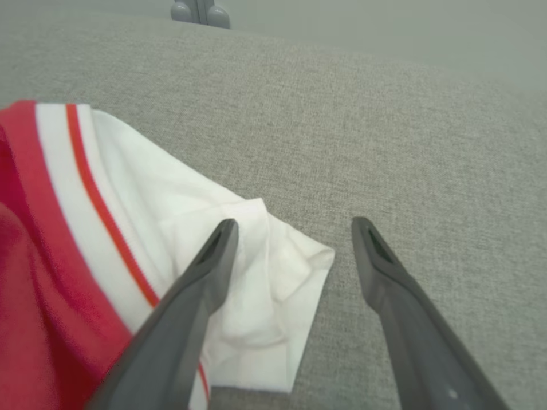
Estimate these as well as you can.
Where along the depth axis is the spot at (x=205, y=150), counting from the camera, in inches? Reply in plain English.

Looking through the camera, the spot at (x=205, y=150) is about 5.7 in away.

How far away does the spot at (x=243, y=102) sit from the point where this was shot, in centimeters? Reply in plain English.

From where the picture was taken, the spot at (x=243, y=102) is about 16.8 cm away.

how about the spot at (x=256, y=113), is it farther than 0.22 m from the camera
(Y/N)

N.

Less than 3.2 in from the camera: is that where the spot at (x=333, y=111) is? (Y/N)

N.

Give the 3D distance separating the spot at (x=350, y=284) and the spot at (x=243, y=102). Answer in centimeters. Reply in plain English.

Between the spot at (x=350, y=284) and the spot at (x=243, y=102), the distance is 11.9 cm.

